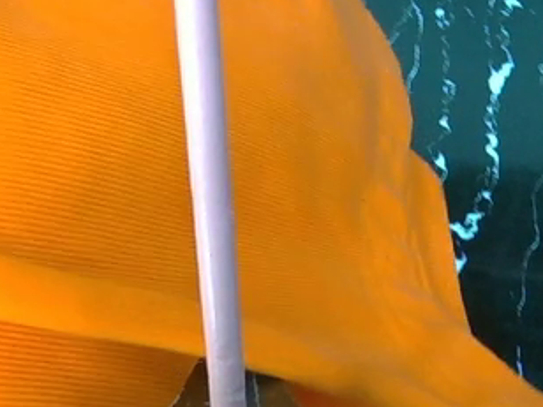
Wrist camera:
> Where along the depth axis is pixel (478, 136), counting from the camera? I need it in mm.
543
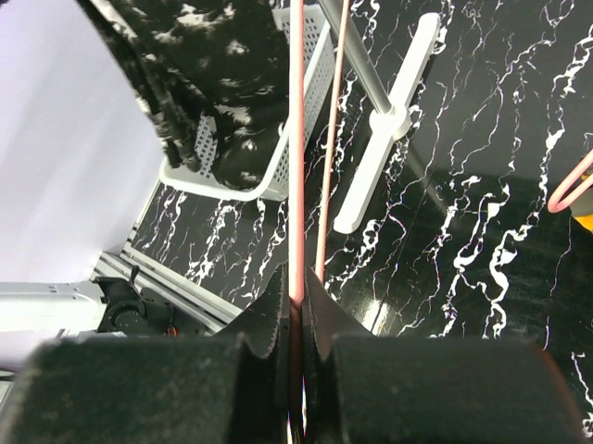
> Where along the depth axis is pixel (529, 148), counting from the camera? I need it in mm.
446
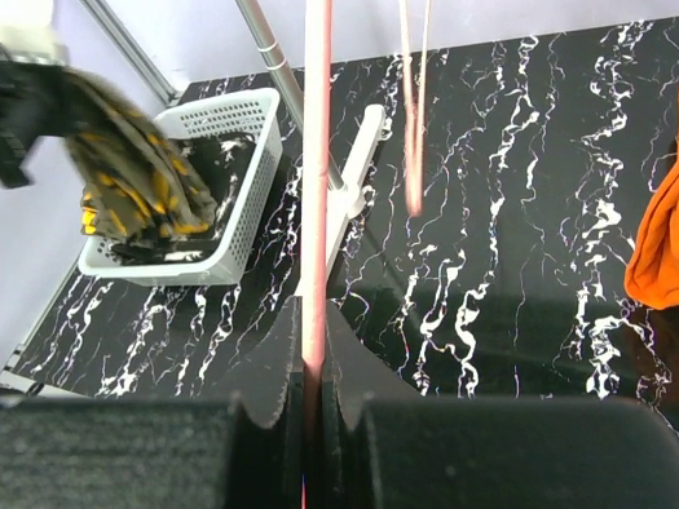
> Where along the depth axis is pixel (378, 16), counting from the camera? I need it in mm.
852
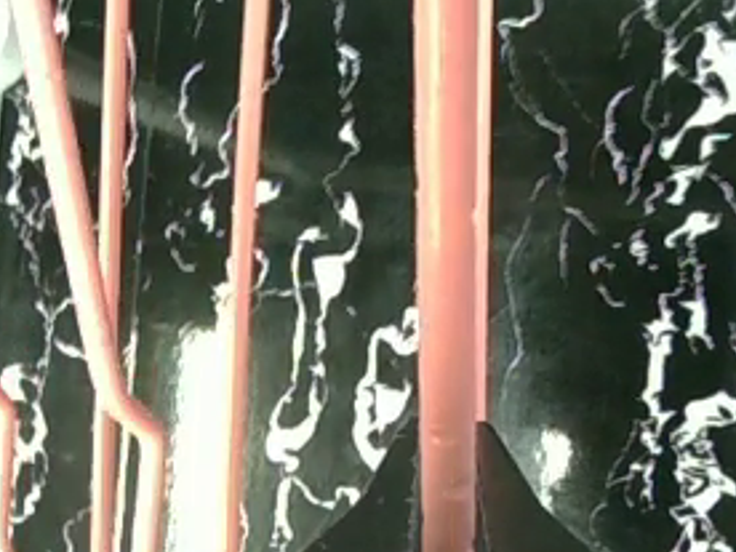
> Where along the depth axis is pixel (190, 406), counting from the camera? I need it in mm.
474
